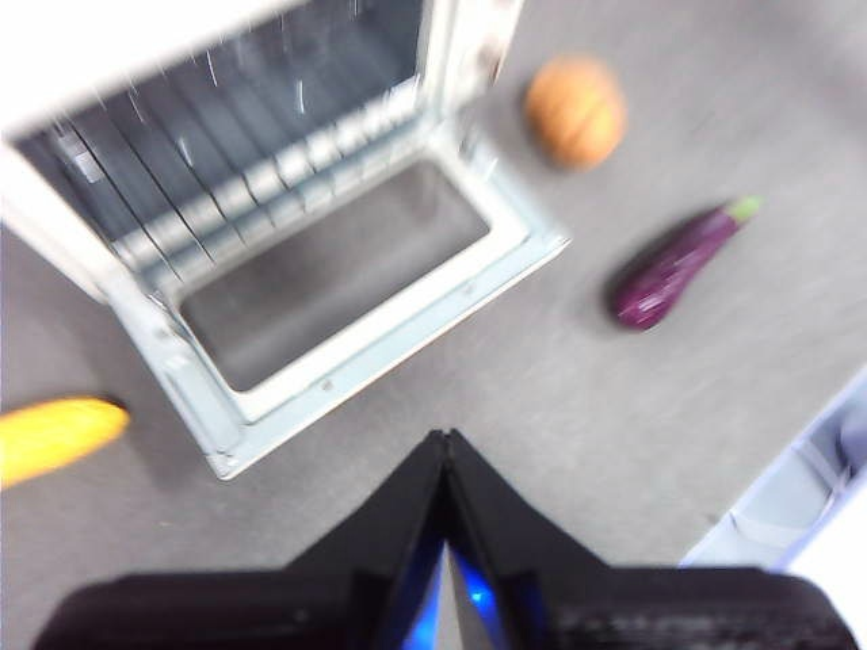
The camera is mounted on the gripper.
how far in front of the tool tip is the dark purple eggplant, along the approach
About 36.3 cm.
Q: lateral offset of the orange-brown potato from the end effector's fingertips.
Right by 10.3 cm.
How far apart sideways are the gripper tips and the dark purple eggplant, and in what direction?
Right by 18.1 cm.
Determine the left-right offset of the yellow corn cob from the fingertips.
Left by 24.8 cm.
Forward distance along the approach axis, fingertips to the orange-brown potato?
About 40.9 cm.
